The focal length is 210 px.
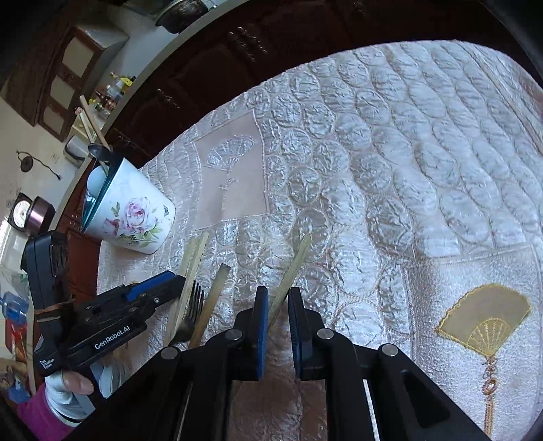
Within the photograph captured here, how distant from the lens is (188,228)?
234 mm

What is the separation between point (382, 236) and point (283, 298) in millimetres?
76

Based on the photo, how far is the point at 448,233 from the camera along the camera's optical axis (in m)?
0.094

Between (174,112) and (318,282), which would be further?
(174,112)

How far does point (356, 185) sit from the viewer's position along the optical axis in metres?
0.143

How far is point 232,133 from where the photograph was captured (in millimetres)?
223

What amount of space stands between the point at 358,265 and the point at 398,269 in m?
0.025

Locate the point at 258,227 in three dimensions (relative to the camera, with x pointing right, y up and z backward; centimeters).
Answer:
(-1.3, 1.2, -17.6)

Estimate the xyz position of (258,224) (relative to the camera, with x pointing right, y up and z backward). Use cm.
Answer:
(-1.3, 1.5, -17.8)

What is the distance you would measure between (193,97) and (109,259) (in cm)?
73.6

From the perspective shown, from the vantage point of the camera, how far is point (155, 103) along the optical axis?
684 mm

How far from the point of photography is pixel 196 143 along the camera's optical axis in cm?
25.0

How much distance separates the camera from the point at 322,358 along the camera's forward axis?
0.069m

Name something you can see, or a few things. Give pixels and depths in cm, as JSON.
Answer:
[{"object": "fork", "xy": [195, 305], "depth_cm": 17.7}, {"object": "floral cup", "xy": [135, 216], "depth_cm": 21.9}, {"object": "quilted cloth", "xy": [390, 152], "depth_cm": 13.6}]

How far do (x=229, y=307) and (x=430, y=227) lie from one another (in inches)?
6.11

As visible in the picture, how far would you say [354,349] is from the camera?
0.066m

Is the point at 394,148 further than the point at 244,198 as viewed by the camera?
No
